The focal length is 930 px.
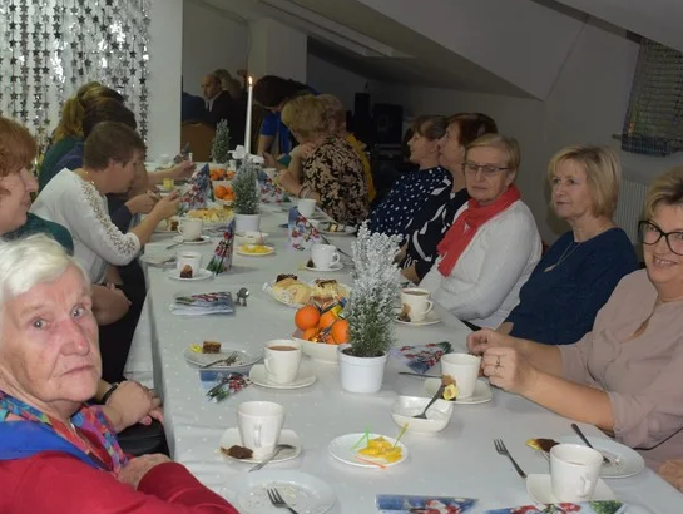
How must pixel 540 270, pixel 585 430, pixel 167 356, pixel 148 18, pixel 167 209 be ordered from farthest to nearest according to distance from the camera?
1. pixel 148 18
2. pixel 167 209
3. pixel 540 270
4. pixel 167 356
5. pixel 585 430

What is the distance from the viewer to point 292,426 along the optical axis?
1.77 meters

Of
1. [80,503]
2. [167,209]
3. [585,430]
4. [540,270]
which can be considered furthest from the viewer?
[167,209]

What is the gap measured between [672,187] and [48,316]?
1.41m

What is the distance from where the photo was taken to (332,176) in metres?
4.95

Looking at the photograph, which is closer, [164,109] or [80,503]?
[80,503]

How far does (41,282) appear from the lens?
1.37 metres

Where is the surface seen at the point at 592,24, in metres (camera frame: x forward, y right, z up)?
(6.71, 1.85, 1.72)

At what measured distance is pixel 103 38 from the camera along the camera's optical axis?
22.5ft

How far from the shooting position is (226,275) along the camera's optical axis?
3073mm

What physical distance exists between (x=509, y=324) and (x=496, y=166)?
0.58 meters

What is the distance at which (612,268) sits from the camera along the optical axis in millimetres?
2715

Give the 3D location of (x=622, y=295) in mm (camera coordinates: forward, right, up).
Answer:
(2306, 707, -97)

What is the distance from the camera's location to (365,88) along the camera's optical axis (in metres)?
13.4

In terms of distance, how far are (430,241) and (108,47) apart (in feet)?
12.6

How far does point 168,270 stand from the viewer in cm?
312

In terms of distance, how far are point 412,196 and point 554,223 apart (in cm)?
274

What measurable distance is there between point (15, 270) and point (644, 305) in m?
1.48

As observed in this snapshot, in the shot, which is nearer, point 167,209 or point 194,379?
point 194,379

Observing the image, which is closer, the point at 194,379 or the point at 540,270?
the point at 194,379

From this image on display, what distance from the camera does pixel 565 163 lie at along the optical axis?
2.89 metres

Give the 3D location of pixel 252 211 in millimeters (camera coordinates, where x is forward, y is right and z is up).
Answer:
(3946, -373, 194)

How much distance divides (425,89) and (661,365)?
30.3 feet
